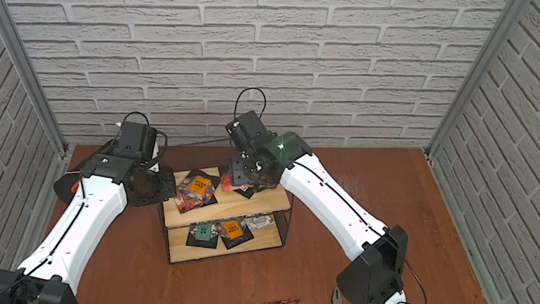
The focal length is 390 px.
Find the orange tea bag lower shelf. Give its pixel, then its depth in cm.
(233, 233), 100.5 cm
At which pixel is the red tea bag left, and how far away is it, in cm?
(184, 203), 88.3 cm
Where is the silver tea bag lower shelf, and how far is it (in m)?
(254, 222), 1.029 m
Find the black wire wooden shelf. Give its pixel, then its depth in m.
(207, 215), 0.878 m
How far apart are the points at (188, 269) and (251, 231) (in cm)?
18.7
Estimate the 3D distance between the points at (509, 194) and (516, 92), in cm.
24.0
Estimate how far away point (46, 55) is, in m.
1.02
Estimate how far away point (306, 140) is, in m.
1.25
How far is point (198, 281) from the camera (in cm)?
95.2
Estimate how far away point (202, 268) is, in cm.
97.3
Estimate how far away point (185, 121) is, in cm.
119.3
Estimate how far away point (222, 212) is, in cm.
87.9
